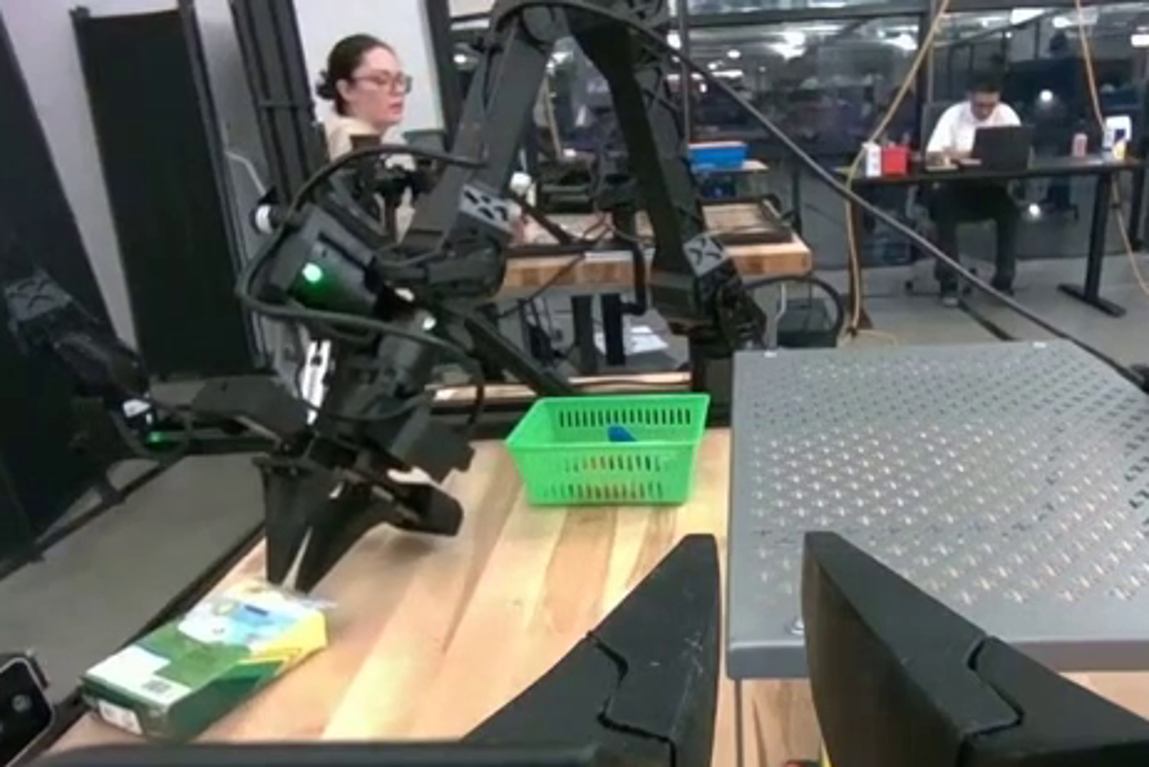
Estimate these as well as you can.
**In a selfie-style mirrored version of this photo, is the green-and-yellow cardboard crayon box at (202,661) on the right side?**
yes

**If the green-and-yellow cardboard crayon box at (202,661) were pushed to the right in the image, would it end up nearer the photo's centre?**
yes

